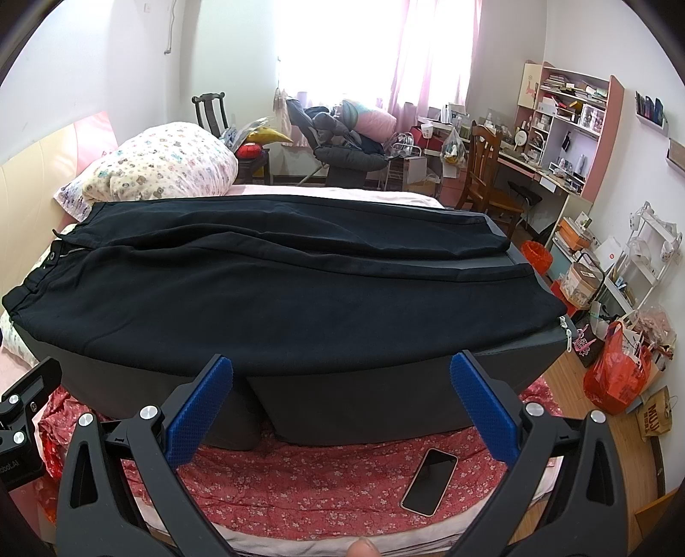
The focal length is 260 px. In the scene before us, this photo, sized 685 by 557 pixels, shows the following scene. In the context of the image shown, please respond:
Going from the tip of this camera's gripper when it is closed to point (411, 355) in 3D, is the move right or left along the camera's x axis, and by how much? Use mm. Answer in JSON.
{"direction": "right", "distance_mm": 58}

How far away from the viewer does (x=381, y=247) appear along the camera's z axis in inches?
13.02

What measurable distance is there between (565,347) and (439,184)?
2.069 meters

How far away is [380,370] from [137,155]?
3.365 ft

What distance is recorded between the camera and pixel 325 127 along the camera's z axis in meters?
1.437

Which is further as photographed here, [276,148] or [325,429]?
[276,148]

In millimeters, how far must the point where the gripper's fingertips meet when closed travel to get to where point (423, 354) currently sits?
119

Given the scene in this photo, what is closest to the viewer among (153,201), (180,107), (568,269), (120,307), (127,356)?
(127,356)

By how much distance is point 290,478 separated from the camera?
0.362 m

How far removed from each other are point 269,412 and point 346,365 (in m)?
0.191

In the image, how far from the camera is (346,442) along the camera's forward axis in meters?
0.406

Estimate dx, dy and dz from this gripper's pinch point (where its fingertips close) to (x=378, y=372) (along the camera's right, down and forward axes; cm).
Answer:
(3.5, 5.9, 12.9)

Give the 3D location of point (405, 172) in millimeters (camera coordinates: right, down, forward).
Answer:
(493, -843, 1930)

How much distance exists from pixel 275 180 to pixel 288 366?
249.6cm

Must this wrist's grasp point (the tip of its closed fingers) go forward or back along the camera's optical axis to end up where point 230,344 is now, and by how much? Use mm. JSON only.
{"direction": "forward", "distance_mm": 70}

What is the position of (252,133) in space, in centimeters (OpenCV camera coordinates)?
(-65.3, -105.6, 162.8)

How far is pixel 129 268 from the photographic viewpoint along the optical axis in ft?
0.819

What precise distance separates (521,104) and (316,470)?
322.4cm

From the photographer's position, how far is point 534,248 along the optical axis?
5.220ft

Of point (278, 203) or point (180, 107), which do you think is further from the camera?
point (180, 107)

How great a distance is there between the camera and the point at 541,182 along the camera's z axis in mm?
1657

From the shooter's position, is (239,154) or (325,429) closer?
(325,429)

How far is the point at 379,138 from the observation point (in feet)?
5.190

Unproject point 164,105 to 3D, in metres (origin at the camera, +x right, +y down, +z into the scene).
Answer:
(-1.538, -1.497, 1.513)

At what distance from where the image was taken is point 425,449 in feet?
1.370

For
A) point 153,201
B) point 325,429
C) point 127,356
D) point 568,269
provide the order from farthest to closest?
point 568,269
point 153,201
point 325,429
point 127,356

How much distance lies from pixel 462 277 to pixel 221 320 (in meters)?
0.263
